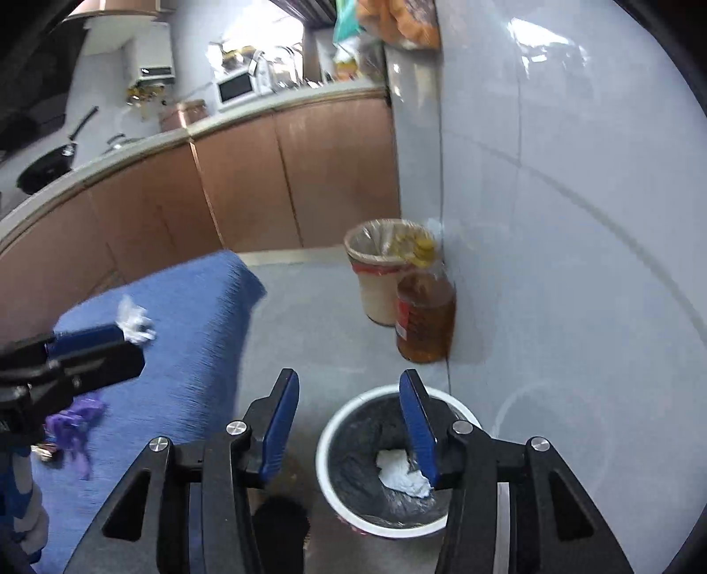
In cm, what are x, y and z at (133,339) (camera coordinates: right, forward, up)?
(-27.0, 26.0, -4.1)

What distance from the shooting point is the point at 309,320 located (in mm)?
984

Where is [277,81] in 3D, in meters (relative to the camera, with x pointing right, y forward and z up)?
(-0.402, 1.088, 1.262)

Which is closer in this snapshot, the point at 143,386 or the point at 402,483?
the point at 143,386

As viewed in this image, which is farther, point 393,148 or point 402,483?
point 393,148

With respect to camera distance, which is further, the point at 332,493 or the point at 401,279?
the point at 401,279

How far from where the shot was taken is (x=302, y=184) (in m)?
1.035

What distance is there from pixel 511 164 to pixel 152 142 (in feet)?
3.842

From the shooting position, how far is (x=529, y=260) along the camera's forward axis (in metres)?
0.236

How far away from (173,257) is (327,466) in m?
1.033

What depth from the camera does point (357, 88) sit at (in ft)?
2.410

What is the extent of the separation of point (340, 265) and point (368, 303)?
0.414m

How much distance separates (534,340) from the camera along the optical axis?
226 mm

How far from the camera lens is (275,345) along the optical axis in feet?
2.964

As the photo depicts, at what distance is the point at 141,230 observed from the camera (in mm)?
770

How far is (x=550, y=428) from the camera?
0.172m

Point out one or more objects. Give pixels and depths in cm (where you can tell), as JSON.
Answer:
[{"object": "purple scrap", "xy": [75, 424]}, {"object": "amber oil bottle", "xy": [424, 318], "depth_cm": 66.5}, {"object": "small white bin", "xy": [326, 431], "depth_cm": 38.3}, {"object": "tan lined bin", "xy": [380, 274], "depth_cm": 74.7}]

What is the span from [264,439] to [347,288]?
1040 mm
